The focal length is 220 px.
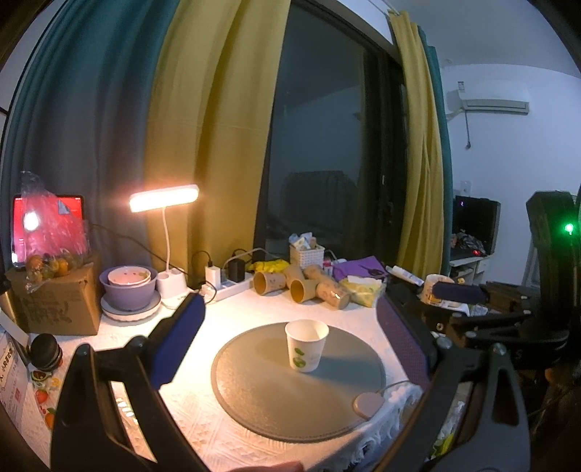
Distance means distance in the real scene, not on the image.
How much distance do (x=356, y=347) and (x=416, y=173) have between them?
1.088 m

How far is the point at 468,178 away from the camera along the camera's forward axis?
1.641 meters

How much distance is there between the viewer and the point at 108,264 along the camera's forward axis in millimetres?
488

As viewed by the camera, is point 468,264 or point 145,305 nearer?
point 145,305

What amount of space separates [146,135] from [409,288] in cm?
88.8

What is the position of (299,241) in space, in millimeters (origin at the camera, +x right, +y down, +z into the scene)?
(33, 21, 767)

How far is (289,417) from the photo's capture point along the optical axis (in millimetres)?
239

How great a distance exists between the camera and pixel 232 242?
2.258 ft

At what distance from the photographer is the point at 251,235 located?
72.8 centimetres

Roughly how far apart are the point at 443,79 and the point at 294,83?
2336 millimetres

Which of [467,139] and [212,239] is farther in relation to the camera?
[467,139]

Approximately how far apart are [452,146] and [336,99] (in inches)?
64.38

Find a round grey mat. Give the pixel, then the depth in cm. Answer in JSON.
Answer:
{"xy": [298, 378], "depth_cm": 32.4}

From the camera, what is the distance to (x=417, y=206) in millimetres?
1149

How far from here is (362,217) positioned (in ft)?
4.445

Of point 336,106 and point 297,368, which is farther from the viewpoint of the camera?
point 336,106

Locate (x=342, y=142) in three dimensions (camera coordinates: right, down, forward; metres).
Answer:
(0.287, -0.512, 1.122)

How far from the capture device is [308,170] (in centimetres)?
96.1

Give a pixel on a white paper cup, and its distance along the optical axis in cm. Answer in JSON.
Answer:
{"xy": [307, 346], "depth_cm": 31.9}
